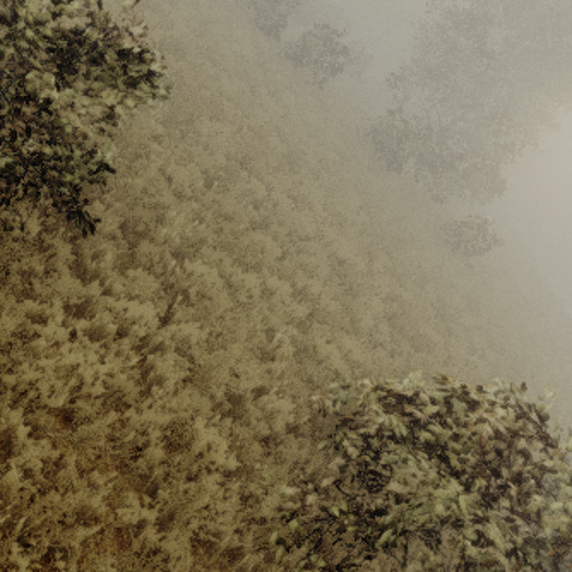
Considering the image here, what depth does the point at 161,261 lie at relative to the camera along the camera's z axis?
801 cm

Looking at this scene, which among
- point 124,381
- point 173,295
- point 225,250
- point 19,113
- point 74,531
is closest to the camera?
point 74,531

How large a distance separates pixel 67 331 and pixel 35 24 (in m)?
2.99

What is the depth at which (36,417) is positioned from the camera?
16.8 feet

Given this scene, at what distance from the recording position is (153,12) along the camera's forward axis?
550 inches

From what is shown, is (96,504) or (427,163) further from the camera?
(427,163)

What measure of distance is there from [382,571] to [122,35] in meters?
6.84

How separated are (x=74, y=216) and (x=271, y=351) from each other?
3625mm

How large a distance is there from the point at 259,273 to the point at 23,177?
462 cm

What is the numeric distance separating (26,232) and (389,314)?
8777 millimetres

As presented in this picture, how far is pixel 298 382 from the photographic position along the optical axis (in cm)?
798

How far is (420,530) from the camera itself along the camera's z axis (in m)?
5.34

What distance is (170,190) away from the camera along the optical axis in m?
8.60

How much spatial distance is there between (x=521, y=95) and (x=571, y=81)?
13.7 ft

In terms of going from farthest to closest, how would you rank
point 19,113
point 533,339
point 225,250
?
point 533,339
point 225,250
point 19,113

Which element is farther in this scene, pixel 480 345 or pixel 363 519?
pixel 480 345

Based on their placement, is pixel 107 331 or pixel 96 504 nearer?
pixel 96 504

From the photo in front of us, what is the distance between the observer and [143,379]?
6.64 meters

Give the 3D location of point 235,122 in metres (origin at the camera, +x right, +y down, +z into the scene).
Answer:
(-1.26, -4.26, 13.76)

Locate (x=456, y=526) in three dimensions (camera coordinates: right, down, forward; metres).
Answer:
(1.85, 2.50, 6.13)

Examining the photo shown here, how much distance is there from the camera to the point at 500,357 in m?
18.1
